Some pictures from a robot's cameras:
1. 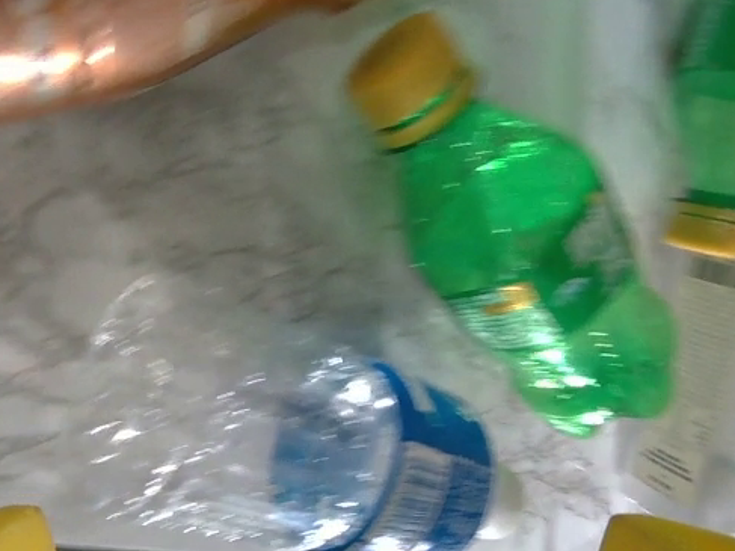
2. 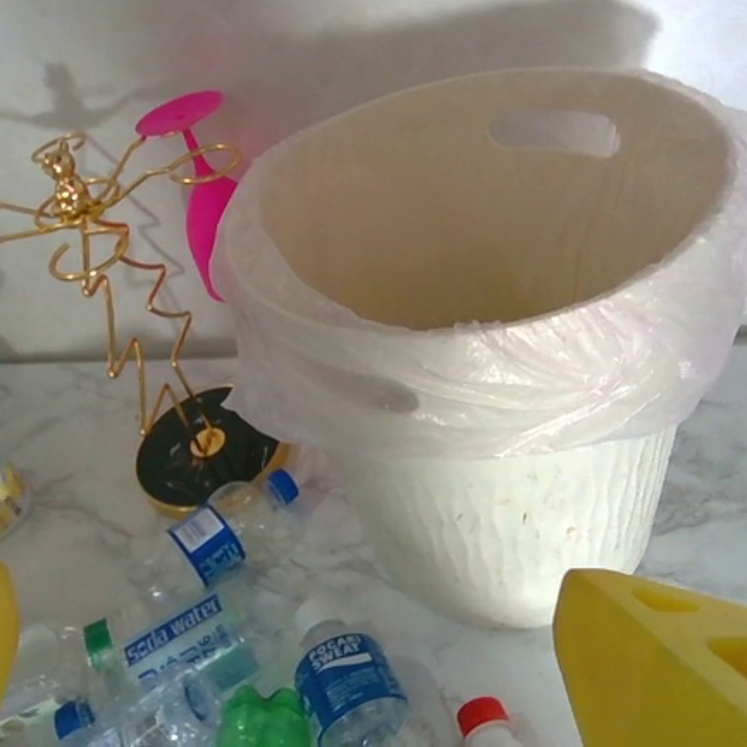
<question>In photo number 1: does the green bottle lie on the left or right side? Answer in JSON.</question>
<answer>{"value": "right"}</answer>
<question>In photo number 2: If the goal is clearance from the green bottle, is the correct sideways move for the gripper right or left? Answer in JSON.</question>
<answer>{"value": "right"}</answer>
